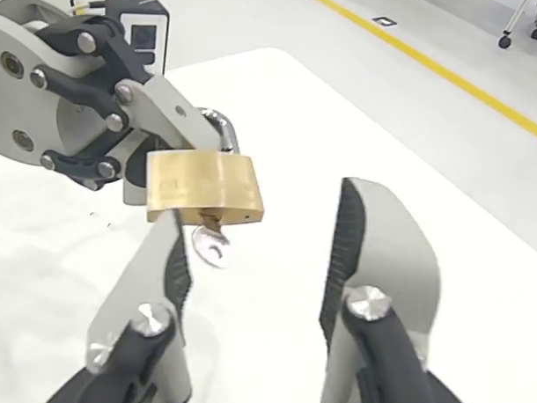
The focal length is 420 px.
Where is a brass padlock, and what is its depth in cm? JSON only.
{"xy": [204, 186], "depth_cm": 17.4}
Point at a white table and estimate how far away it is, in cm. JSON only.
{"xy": [464, 262], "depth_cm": 38.7}
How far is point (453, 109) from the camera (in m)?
1.898
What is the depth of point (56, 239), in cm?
38.0
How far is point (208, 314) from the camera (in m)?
0.339
